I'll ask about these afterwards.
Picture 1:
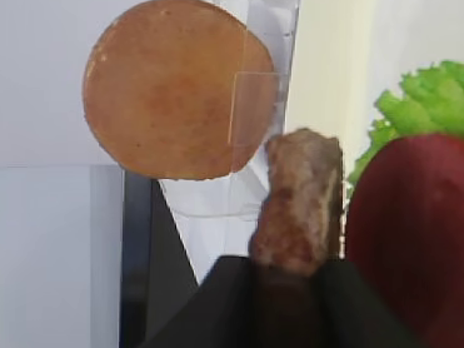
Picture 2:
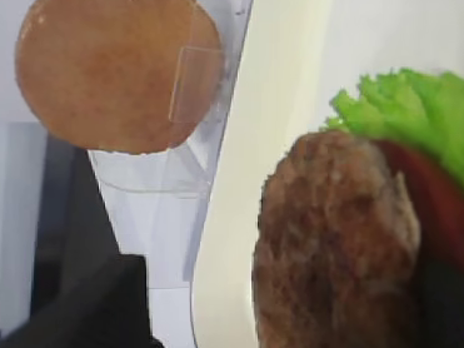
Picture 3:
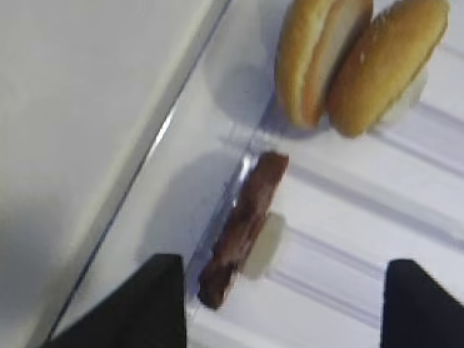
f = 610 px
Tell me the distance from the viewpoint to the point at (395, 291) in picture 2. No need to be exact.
12 cm
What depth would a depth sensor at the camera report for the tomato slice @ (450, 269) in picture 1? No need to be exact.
14 cm
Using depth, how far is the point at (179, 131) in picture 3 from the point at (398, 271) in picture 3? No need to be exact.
29 cm
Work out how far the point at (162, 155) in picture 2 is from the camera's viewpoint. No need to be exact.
43 cm
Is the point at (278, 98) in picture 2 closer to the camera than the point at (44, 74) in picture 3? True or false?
true
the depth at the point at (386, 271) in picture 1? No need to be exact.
16 cm
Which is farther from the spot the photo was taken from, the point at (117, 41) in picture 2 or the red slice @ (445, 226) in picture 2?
the point at (117, 41) in picture 2
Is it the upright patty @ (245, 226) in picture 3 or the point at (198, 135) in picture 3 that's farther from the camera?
the point at (198, 135) in picture 3
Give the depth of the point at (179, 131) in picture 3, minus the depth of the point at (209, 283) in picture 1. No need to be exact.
28 cm
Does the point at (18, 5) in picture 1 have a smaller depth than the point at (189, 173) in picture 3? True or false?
false
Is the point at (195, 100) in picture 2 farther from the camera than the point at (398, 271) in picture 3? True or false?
true
